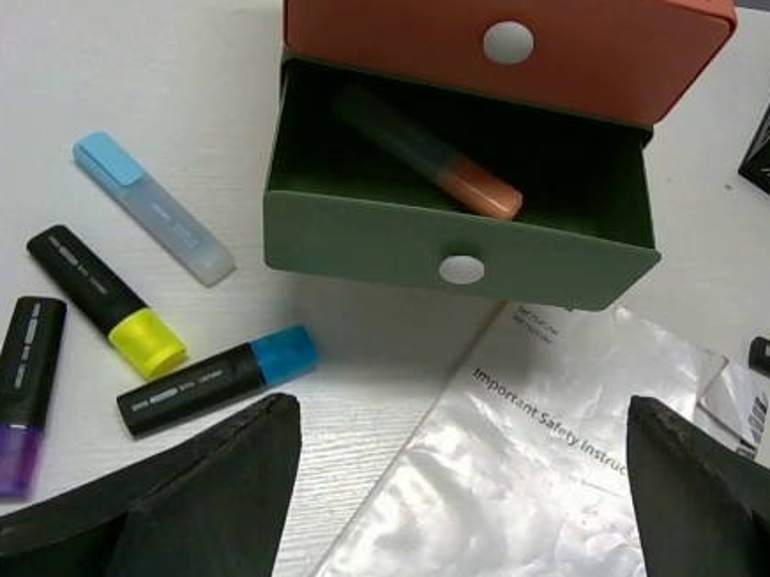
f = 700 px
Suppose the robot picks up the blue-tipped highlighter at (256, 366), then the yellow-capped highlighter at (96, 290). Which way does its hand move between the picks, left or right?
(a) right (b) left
b
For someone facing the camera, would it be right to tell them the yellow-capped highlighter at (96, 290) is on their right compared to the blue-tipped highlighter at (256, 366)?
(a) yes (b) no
a
